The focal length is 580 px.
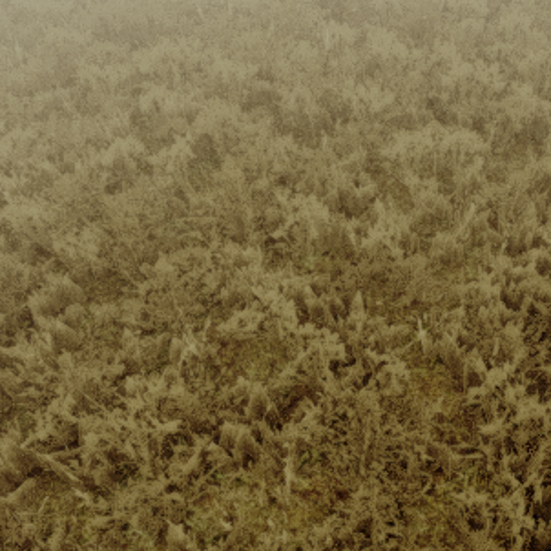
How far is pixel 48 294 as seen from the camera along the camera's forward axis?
16.1 ft

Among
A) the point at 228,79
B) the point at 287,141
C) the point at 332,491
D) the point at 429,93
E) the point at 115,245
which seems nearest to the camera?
the point at 332,491

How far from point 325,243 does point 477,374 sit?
1738 millimetres

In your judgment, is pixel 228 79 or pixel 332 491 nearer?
pixel 332 491

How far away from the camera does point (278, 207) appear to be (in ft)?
16.6

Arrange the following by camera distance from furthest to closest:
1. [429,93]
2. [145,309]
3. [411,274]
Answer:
1. [429,93]
2. [145,309]
3. [411,274]

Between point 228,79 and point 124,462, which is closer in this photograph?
point 124,462

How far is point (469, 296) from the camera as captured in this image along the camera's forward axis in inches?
178

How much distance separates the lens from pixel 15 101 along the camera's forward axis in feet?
21.5

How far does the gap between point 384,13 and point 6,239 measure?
541 centimetres

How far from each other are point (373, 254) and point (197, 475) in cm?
199

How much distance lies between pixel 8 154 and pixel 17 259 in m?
1.37

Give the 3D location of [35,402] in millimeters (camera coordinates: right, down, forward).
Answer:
(-1559, 801, 4456)

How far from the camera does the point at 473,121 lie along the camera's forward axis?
19.7 ft

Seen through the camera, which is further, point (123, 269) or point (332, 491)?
point (123, 269)

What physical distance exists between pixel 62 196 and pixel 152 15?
3675mm

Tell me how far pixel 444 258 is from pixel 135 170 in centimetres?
319

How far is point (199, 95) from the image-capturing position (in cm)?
638

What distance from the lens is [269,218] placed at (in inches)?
200

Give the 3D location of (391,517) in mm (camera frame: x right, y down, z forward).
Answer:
(623, 1223, 3185)

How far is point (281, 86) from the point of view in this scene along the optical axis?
652cm

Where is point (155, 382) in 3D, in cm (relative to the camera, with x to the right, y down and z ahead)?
(-68, 60, 382)

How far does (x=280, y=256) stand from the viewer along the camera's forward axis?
16.8 ft
